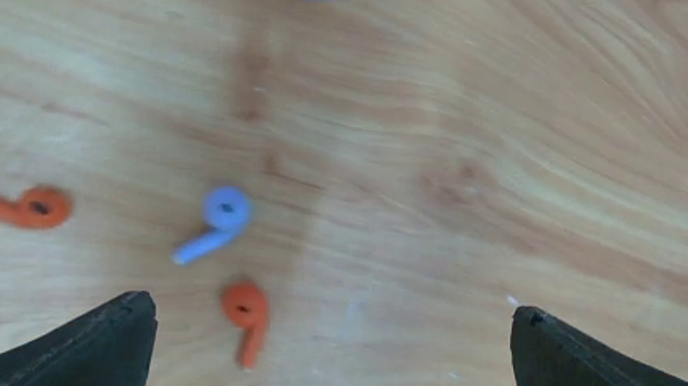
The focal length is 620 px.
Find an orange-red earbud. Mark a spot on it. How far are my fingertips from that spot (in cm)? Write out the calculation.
Where the fingertips would meet: pixel (327, 316), depth ≈ 14.9 cm
Orange-red earbud: pixel (245, 301), depth ≈ 22.7 cm
Forward = object depth - fingertip depth = 22.7 - 14.9 = 7.8 cm
Right of the fingertips ≈ -3.0 cm
Down from the fingertips ≈ 0.4 cm
Straight-line distance = √(forward² + right² + down²) = √(7.8² + (-3.0)² + 0.4²) = 8.4 cm
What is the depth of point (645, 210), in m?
0.27
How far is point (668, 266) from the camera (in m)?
0.28
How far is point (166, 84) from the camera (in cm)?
21.3
